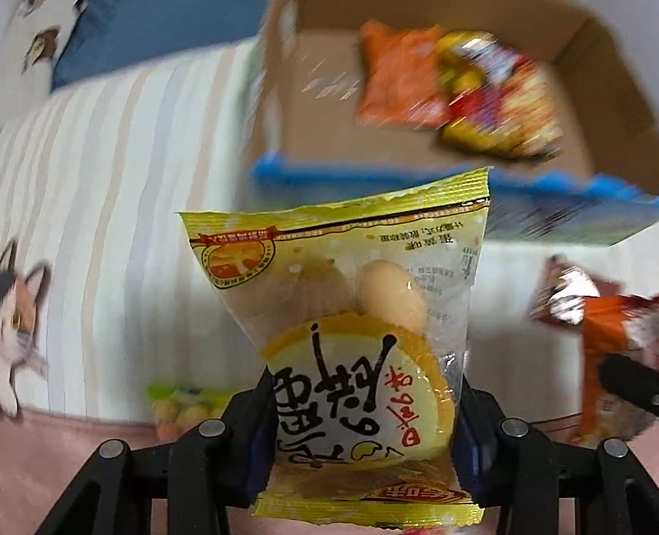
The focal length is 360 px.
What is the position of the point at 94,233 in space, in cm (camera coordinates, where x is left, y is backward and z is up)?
(23.0, -28.6, 3.3)

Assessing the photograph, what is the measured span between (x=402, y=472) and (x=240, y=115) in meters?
0.346

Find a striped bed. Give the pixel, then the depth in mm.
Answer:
[128, 151], 308 mm

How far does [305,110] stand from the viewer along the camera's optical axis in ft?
1.029

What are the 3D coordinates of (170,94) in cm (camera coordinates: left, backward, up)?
(17.8, -32.2, 18.7)

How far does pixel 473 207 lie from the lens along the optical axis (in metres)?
0.083

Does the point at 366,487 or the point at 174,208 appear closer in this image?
the point at 366,487

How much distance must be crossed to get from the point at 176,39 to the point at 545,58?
81.9cm

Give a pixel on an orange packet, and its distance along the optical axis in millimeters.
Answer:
(398,78), 303 millimeters

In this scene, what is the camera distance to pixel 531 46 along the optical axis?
0.316m

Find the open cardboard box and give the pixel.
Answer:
[623,73]

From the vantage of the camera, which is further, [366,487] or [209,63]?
[209,63]

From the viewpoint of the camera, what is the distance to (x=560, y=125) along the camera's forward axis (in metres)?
0.344

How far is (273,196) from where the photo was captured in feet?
0.688

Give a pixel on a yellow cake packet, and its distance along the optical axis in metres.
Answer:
(352, 336), 0.080 metres

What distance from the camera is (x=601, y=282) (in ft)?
1.043

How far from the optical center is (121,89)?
0.315 metres

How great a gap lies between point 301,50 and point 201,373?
336 millimetres

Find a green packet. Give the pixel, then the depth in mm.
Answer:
(180, 406), 257 mm

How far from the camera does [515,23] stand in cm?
28.6

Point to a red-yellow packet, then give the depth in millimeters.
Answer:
[507, 106], 292 millimeters

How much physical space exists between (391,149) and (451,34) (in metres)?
0.175

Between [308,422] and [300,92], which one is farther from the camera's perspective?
[300,92]
